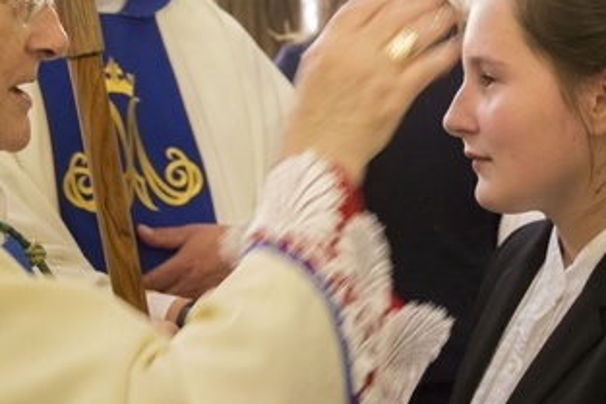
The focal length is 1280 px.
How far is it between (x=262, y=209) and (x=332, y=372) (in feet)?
0.76

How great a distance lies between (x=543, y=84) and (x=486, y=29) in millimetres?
145

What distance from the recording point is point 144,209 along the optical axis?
8.99ft

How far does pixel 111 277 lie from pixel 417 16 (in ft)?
2.32

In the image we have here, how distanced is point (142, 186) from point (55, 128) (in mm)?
217

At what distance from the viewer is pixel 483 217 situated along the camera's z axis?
2.86 metres

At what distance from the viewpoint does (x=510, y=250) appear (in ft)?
7.41

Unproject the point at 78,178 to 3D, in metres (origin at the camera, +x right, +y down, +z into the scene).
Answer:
(-0.46, -0.05, 2.65)

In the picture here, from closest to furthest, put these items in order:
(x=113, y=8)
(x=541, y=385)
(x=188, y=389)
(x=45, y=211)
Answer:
(x=188, y=389) → (x=541, y=385) → (x=45, y=211) → (x=113, y=8)

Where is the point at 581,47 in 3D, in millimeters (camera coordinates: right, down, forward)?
(436, -242, 1977)

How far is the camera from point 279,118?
3017mm

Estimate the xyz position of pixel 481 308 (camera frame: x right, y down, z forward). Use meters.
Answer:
(0.32, 0.19, 2.26)

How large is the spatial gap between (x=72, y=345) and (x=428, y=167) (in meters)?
1.49

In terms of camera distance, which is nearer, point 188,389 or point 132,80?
point 188,389

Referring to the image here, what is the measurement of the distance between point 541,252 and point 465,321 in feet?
2.35

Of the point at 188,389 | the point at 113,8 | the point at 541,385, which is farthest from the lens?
the point at 113,8

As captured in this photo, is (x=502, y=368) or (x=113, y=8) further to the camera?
(x=113, y=8)

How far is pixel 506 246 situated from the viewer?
7.51 feet

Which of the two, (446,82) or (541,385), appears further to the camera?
(446,82)

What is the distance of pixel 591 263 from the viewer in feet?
6.19

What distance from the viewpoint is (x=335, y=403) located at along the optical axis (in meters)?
1.41

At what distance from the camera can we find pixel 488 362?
2049 millimetres

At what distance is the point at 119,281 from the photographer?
202cm
